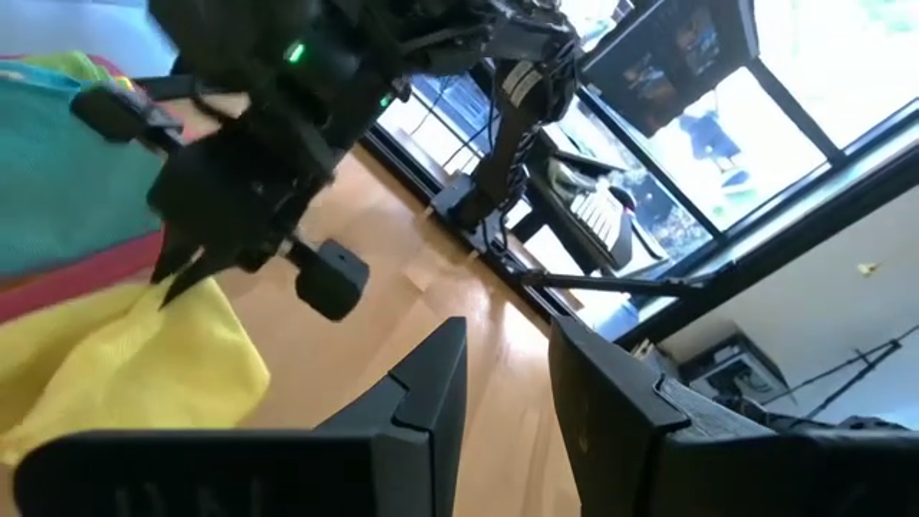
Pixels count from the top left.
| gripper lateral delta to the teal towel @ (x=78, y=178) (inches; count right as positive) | -11 |
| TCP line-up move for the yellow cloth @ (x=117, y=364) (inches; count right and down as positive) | [-9, 4] |
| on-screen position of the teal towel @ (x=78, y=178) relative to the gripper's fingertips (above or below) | above |
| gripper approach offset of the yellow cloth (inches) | 6 |
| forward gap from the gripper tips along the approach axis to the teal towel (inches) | 9 |
